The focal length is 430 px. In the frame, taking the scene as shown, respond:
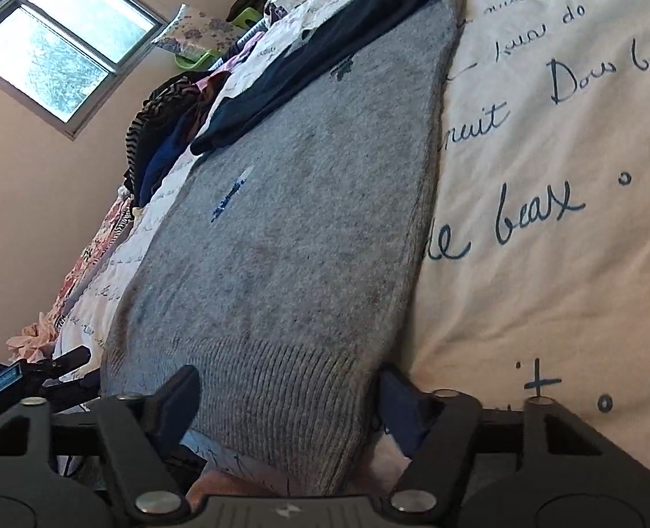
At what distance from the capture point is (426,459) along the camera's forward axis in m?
0.07

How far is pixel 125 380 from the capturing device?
342 millimetres

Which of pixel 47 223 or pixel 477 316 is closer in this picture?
pixel 477 316

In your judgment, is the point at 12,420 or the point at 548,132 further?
the point at 548,132

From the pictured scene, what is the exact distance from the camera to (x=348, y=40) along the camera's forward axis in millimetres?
399

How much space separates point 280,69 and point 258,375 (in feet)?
1.41

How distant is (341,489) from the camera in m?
0.14

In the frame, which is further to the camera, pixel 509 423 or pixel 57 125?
pixel 57 125

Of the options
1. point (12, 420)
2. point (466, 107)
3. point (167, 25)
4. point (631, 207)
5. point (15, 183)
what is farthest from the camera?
point (167, 25)

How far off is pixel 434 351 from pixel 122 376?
1.027 feet

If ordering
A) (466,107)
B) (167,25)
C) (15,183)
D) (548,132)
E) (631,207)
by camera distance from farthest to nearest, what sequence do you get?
(167,25)
(15,183)
(466,107)
(548,132)
(631,207)

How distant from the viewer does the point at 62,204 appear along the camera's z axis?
199.6cm

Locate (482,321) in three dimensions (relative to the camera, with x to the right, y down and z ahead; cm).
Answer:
(5.0, 1.8, 13.1)

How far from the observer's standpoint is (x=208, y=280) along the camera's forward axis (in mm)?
312

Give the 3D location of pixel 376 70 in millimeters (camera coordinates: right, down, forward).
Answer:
(42, -149, 313)

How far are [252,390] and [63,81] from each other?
2.67m

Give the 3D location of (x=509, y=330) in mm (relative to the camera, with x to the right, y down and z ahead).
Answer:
(56, 20, 123)

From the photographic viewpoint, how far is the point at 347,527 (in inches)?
2.00

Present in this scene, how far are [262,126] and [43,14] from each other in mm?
2623

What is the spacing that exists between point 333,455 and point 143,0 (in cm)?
319.1

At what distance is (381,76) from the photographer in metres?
0.30

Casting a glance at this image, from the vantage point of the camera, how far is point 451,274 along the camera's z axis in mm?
151

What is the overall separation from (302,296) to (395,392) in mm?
101
